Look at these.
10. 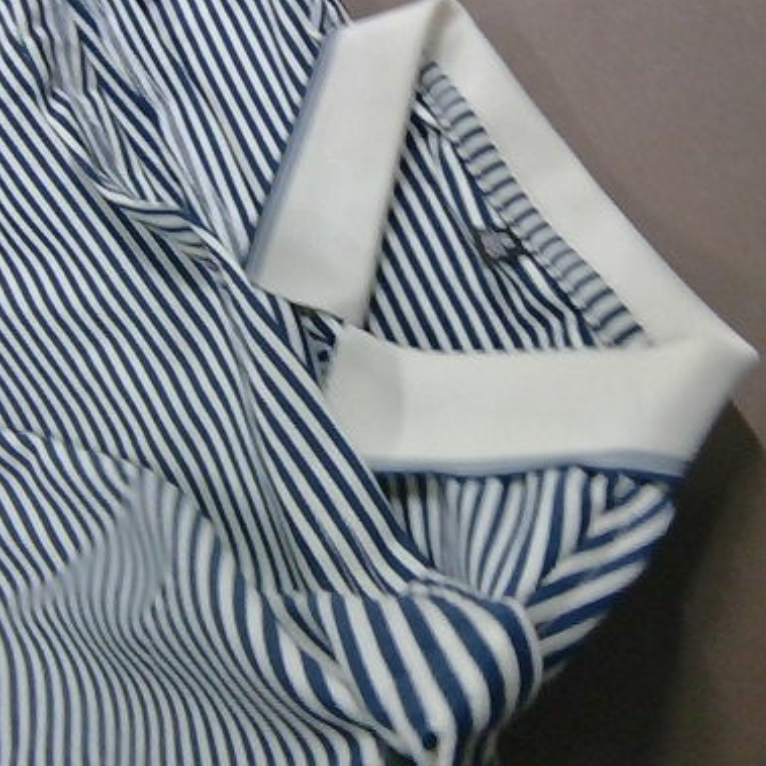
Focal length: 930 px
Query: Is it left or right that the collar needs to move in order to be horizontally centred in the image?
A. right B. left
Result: B. left
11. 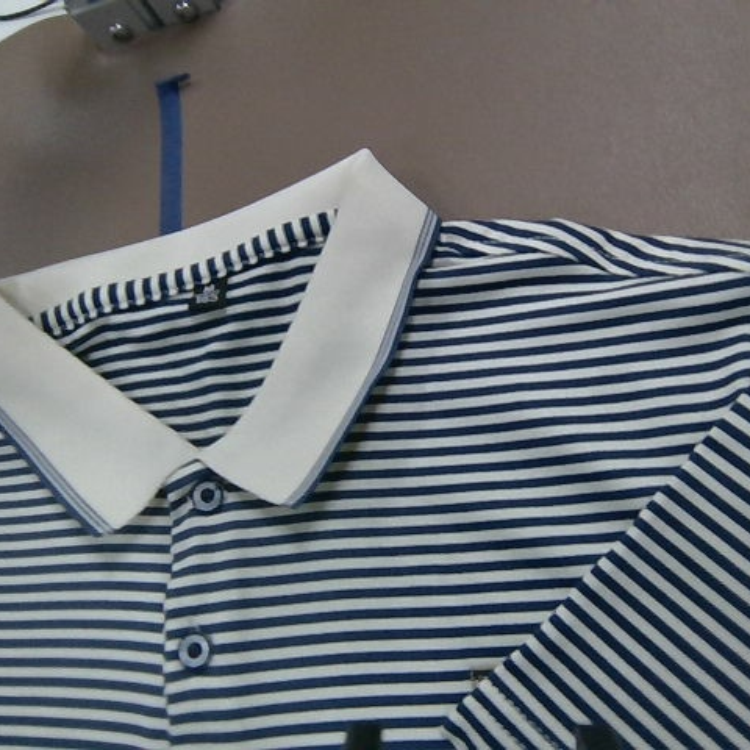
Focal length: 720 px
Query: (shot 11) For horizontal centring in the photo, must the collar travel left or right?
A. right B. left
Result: A. right
